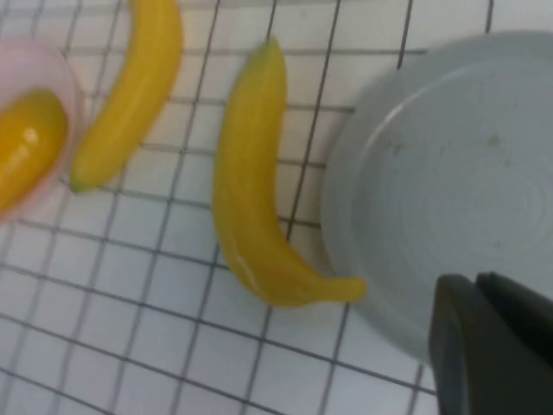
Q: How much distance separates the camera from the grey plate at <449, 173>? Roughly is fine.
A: 301 millimetres
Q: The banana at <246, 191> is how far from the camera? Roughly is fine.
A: 312 millimetres
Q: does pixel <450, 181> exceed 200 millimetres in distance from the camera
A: yes
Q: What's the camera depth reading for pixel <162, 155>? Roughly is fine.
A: 381 millimetres
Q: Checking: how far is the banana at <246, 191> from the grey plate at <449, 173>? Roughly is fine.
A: 117 millimetres
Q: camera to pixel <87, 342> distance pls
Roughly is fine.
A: 378 millimetres
